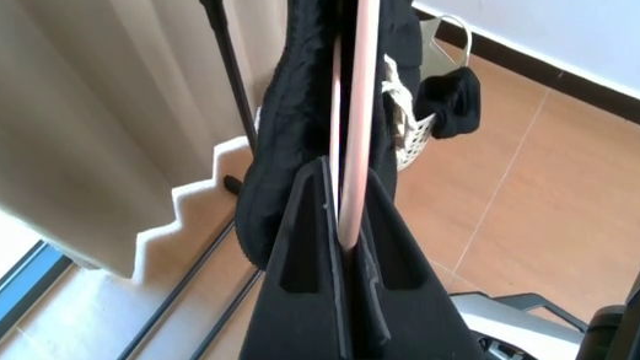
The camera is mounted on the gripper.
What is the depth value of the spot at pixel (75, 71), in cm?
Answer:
Close to 77.1cm.
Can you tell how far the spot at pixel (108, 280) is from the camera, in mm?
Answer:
It's 1179mm away.
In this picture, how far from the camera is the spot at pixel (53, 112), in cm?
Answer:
I'd say 70.0cm.
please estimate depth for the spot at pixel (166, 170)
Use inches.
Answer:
Roughly 46.2in.
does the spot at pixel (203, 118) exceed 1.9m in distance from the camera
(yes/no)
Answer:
No.
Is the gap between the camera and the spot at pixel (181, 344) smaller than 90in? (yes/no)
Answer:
Yes.
